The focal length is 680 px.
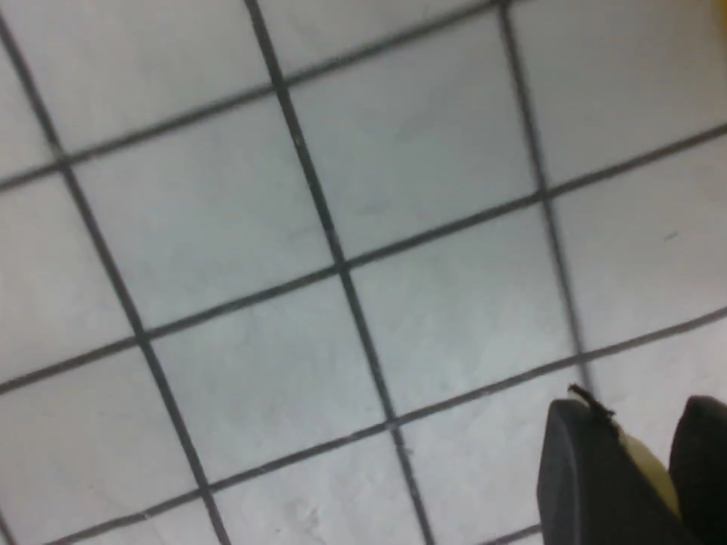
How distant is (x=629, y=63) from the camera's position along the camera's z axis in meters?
0.143

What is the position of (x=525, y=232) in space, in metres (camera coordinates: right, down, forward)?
(0.036, -0.009, 0.151)

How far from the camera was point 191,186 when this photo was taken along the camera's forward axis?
0.144 metres

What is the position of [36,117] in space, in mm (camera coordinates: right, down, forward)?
(-65, -31, 138)

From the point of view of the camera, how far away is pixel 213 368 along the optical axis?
154mm

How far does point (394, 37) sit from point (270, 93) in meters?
0.028

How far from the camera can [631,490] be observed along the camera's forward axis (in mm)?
89

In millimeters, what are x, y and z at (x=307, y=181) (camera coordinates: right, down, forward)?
(-12, -19, 145)

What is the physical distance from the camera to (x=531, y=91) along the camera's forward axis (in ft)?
0.469

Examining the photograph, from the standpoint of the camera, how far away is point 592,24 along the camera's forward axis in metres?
0.140

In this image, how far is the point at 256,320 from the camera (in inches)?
5.98

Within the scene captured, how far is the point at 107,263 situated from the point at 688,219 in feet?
0.419

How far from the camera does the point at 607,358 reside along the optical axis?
16.0 centimetres

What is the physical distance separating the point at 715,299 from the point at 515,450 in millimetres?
58

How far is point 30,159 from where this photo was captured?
0.459ft

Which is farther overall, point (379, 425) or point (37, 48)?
point (379, 425)

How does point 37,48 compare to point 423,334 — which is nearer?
point 37,48

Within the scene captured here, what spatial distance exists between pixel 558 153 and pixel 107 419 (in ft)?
0.380

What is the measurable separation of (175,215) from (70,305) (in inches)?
1.20
